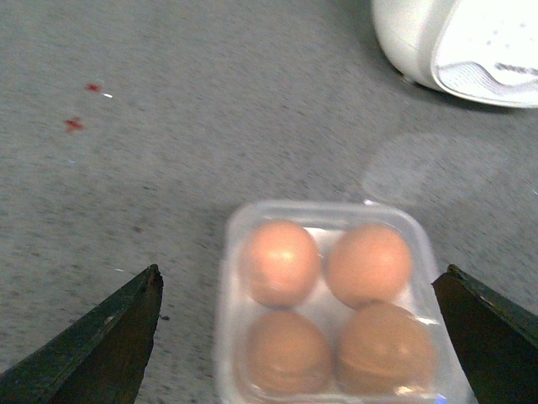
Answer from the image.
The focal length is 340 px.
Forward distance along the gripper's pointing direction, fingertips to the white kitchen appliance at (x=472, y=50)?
approximately 22.1 cm
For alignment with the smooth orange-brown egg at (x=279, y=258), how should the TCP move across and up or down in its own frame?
0.4 cm left; 2.3 cm down
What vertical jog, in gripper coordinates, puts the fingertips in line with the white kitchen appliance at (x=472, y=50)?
4.5 cm up
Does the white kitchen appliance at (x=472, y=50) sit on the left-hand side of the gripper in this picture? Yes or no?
no
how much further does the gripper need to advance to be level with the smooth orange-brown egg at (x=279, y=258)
approximately 3.8 cm
